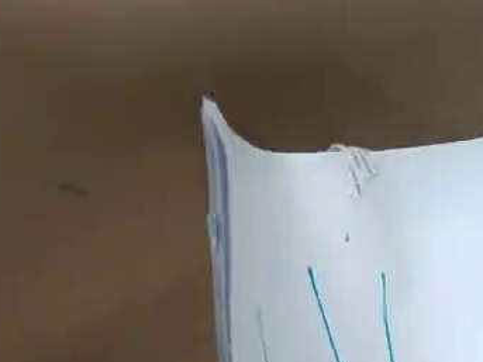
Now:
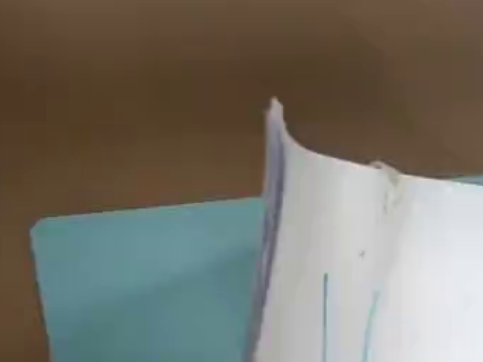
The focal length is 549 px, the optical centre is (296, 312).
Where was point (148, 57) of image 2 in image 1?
[310, 47]
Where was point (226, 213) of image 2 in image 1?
hidden
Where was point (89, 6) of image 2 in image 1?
[255, 5]
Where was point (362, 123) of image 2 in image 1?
out of view
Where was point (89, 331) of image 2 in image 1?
hidden
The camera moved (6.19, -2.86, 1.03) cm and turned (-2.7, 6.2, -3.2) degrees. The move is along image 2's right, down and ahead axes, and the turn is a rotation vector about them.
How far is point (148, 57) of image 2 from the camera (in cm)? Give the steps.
Match in image 1: (310, 47)
Lens distortion: small
With the camera's turn undone = (310, 47) rotated by (2.7, -6.2, 3.2) degrees = (266, 13)
Parallax in x = 266 - 148 = 118 px
Pixels from centre = 266 - 296 = -30 px
Depth = (focal length · move right - pixels from centre · move ahead) / parallax = (549 · 6.19 - (-30) · 1.03) / 118 = (3398.31 - (-30.9)) / 118 = 3429.21 / 118 = 29.1 cm
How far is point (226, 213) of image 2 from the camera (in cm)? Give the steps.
Match in image 1: hidden, so can't triangulate
Depth ≈ 30.3 cm
